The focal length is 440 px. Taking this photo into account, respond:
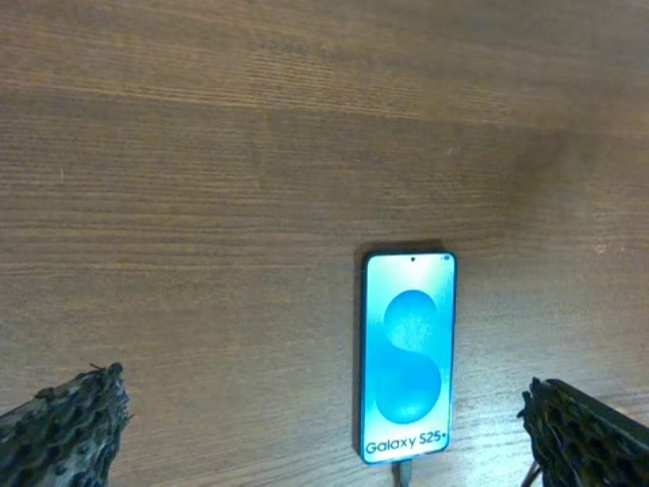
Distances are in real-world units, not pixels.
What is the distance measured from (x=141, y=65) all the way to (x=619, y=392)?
0.491 meters

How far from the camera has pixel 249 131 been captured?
11.23 inches

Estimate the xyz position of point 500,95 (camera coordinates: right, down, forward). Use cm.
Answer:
(14.0, -11.7, 34.4)

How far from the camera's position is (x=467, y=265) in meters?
0.346

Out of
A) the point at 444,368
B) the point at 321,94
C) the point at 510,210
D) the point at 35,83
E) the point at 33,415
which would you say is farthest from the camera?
the point at 510,210

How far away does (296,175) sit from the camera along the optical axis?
0.297m

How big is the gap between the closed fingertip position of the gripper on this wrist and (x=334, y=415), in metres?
0.243

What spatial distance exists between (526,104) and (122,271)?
1.070 ft

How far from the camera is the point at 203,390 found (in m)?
0.289

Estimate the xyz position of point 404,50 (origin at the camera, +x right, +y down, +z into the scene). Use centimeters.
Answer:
(5.8, -13.9, 31.5)

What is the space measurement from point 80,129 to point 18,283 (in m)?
0.095

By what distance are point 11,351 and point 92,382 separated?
0.214 meters

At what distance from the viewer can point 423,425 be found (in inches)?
13.14

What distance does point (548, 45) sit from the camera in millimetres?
355

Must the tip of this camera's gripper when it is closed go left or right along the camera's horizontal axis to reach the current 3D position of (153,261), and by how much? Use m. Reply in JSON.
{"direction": "left", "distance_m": 0.107}

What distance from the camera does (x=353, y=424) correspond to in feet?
1.067

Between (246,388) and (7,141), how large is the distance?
0.672ft

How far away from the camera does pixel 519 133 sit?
0.353 m

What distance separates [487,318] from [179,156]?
0.870 ft

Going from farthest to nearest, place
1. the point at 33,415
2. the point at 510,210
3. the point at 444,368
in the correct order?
the point at 510,210, the point at 444,368, the point at 33,415

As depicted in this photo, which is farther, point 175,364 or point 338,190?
point 338,190

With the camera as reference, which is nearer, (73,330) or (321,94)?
(73,330)

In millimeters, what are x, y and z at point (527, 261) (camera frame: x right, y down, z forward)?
(172, 15, 366)

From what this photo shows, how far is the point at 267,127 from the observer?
11.36 inches

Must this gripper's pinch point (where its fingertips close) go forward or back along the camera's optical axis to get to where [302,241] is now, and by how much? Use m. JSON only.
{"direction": "forward", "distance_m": 0.207}

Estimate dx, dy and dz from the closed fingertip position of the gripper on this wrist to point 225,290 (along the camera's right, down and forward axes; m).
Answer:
(-0.066, -0.003, 0.193)

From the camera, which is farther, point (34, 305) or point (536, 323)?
point (536, 323)
